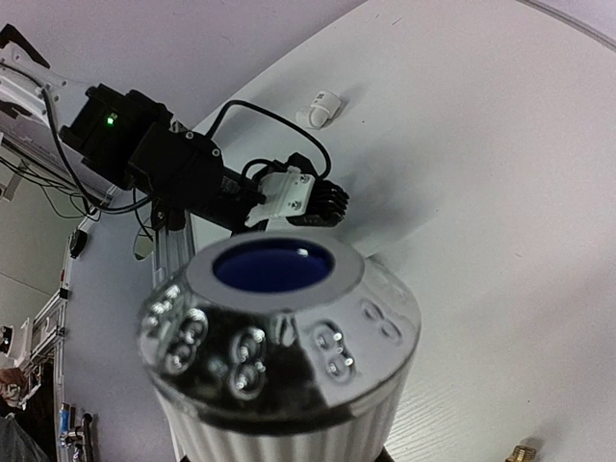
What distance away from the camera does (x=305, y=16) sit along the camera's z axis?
63.0cm

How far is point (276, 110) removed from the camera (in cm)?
58.0

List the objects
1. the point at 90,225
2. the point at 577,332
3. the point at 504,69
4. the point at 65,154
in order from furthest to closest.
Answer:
1. the point at 90,225
2. the point at 65,154
3. the point at 504,69
4. the point at 577,332

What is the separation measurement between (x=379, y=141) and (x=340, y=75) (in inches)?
7.44

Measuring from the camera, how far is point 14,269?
1.32 metres

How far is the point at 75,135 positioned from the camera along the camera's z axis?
0.24 meters

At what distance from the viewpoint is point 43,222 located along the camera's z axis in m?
1.22

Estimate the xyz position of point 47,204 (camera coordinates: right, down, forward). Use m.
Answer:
(-1.121, -0.119, 1.171)

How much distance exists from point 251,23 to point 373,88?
345 millimetres

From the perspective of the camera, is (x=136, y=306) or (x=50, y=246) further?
(x=50, y=246)

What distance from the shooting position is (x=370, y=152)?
0.42 m

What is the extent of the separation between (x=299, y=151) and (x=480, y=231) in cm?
29.2

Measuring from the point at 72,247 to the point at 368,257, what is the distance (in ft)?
2.76

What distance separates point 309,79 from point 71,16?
20.48 inches

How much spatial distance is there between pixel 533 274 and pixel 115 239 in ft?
2.62

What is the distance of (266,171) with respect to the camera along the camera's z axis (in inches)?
13.49

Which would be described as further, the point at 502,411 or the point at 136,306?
the point at 136,306

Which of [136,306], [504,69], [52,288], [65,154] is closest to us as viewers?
[504,69]

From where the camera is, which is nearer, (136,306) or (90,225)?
(136,306)

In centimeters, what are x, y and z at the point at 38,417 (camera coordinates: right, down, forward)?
(-86.3, 61.1, 73.3)

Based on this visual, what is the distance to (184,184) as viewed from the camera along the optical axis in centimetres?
22.7

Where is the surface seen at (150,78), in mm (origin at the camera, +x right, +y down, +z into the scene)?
(-334, -340, 632)

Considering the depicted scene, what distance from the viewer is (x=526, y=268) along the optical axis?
0.849ft
